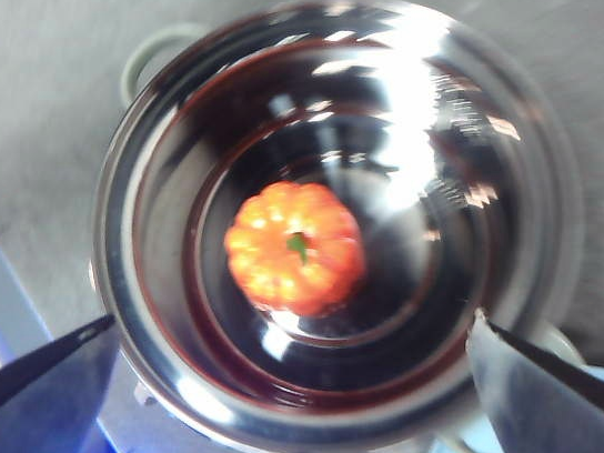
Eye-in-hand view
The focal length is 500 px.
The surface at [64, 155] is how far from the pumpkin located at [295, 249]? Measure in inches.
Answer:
10.9 inches
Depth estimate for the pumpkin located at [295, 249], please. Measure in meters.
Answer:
0.275 meters
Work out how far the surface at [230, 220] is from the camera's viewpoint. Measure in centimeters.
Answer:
33.7 centimeters
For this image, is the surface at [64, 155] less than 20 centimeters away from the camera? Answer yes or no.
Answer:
no
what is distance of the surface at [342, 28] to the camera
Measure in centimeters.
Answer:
27.6 centimeters
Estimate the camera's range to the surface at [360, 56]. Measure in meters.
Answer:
0.286 meters
